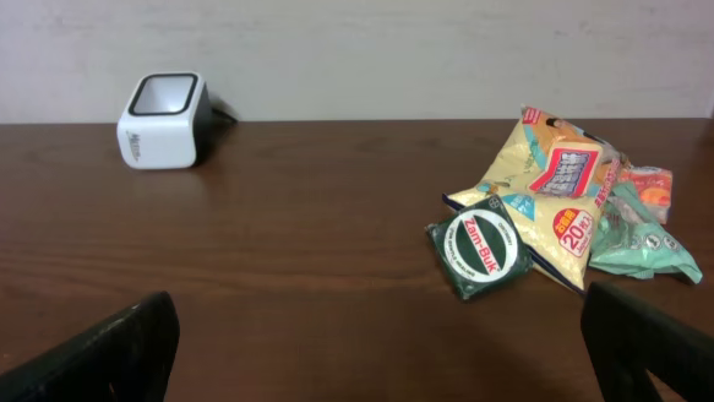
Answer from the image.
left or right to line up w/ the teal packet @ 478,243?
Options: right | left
right

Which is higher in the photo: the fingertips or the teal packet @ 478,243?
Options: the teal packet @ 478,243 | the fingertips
the teal packet @ 478,243

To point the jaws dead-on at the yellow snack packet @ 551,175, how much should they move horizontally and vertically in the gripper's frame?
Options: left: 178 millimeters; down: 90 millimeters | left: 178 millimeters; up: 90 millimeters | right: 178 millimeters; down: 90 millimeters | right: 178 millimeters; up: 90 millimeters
right: 178 millimeters; down: 90 millimeters

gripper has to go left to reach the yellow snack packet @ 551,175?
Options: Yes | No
No

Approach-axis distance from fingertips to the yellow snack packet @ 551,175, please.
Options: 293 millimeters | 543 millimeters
293 millimeters

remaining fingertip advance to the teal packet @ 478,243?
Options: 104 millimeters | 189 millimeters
189 millimeters

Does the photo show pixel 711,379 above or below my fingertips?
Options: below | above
below

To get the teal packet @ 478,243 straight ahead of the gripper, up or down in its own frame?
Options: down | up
down

